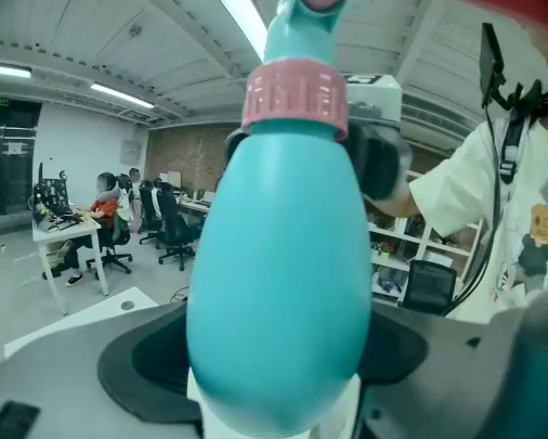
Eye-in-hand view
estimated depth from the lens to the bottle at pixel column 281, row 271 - 2.1 in
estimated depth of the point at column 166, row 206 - 77.6 in
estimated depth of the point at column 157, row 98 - 97.0 in
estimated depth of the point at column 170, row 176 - 138.5 in
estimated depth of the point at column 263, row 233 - 2.2 in
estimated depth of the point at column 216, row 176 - 132.0 in
